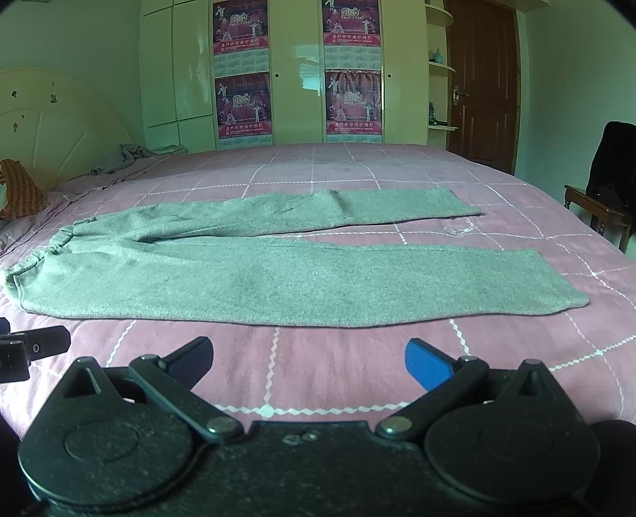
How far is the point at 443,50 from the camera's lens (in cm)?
179.5

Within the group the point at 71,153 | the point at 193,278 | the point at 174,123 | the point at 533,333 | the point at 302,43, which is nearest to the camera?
the point at 533,333

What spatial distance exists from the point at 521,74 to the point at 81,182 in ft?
11.30

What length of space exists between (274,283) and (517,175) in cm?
308.1

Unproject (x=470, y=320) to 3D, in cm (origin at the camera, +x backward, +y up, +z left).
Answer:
(-22.2, -4.0, -13.1)

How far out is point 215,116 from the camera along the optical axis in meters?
1.80

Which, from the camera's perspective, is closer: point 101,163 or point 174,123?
point 101,163

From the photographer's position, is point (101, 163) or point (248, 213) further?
point (101, 163)

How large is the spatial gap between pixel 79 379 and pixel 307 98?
2.07 metres

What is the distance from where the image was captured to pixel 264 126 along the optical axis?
6.062 feet

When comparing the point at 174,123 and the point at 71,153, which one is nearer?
the point at 71,153

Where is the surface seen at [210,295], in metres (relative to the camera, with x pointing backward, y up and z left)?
(-0.281, -0.022, 0.102)

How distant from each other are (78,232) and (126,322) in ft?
1.27

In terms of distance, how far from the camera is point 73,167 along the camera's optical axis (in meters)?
1.08

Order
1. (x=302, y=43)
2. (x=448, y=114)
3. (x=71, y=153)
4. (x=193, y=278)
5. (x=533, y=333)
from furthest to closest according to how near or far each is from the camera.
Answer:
(x=448, y=114), (x=302, y=43), (x=71, y=153), (x=193, y=278), (x=533, y=333)

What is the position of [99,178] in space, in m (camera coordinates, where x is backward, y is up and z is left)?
(-0.949, 0.392, 0.890)

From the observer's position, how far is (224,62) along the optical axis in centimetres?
158.7

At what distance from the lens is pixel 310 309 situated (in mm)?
257

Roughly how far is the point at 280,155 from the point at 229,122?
110.6cm

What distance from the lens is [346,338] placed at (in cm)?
22.3

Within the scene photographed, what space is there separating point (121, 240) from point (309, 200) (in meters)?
0.35

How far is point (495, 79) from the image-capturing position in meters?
1.90

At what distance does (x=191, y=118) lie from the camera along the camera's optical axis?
1.79 meters
